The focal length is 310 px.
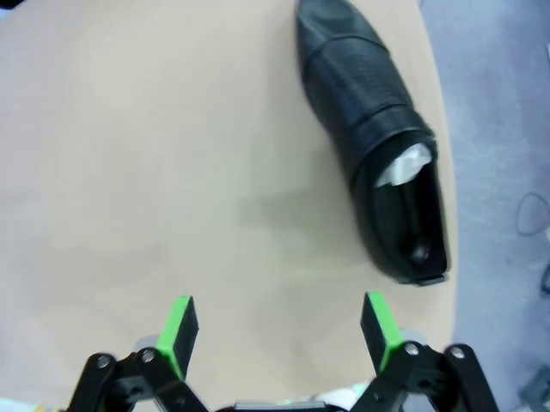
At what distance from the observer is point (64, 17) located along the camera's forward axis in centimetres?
24.0

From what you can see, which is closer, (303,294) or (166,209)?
(166,209)

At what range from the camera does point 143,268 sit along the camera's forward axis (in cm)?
30.8

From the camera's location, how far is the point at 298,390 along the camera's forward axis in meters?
0.355

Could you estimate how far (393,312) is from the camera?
0.331 metres

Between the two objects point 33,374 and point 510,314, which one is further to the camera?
point 510,314

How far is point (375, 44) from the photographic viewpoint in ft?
0.750

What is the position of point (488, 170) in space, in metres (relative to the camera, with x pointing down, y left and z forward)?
(-0.193, -0.968, 1.180)

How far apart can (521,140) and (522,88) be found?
0.269 m

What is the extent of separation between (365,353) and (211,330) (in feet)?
0.611

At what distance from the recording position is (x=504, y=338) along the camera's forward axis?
4.661 feet

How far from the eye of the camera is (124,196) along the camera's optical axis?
0.951 ft

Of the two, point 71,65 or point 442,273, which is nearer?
point 442,273

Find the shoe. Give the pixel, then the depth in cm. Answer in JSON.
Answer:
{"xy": [379, 137], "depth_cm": 19.7}

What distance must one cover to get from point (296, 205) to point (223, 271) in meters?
0.099

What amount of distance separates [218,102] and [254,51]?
59 mm

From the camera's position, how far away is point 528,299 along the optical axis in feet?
4.487

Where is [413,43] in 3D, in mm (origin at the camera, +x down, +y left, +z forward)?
(-172, -140, 263)
